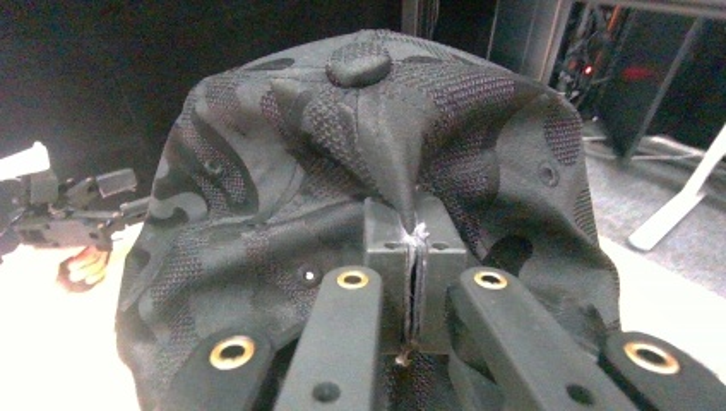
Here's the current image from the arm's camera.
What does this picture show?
A robot gripper is pinching the fabric of a dark camouflage cap above a bright white surface.
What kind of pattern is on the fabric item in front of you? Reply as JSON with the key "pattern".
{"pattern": "camouflage"}
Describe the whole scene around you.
Your gripper's dark jaws are closed on a dark camouflage cap, which fills most of the view. Behind it are a bright white surface and, on the left, some dark mechanical equipment. The background is mostly black, with a grey floor and some cables on the right.
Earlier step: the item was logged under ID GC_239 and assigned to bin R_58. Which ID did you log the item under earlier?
GC_239
How far away from the viewer does the spot at pixel column 704, row 238 sit?
136.7 cm
What's the distance to the cap at pixel column 377, row 161 from the camera position?
10.1 cm
